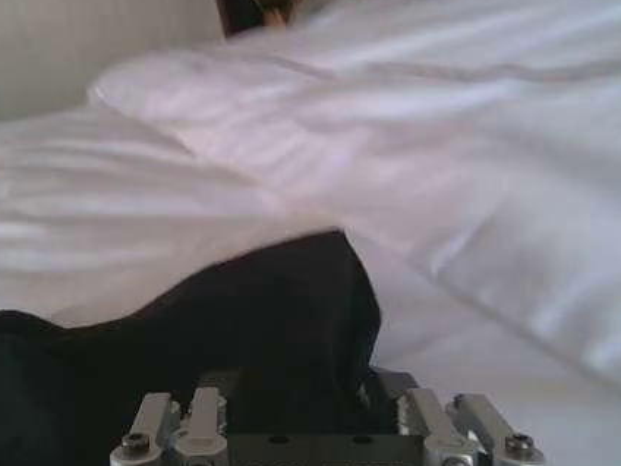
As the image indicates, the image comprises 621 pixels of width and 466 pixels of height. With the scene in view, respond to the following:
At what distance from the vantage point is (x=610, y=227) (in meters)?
0.245

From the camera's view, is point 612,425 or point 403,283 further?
point 403,283

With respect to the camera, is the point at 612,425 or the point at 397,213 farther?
the point at 397,213

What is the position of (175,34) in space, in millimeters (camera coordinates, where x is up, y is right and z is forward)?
(1151, -787, 3328)

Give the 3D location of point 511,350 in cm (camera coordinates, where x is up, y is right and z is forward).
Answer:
(-4.8, 8.1, 23.4)

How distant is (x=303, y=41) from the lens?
887mm

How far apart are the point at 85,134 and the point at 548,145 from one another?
722 millimetres

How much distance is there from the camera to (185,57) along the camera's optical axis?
1.023 metres

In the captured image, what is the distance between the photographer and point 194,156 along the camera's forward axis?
65.2 centimetres

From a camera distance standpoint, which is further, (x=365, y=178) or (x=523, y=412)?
(x=365, y=178)

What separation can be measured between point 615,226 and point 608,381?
0.230 ft

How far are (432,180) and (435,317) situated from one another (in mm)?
105

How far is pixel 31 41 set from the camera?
9.797 feet

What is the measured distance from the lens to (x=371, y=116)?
0.475 metres

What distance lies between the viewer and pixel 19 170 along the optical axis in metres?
0.699

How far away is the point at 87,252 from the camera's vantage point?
1.453 feet

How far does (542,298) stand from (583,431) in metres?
0.062
